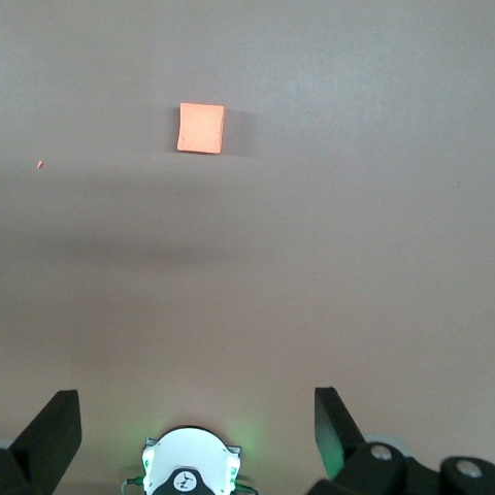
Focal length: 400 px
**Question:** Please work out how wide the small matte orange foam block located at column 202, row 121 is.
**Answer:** 5.7 centimeters

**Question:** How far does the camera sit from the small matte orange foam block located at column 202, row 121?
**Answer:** 54.5 centimeters

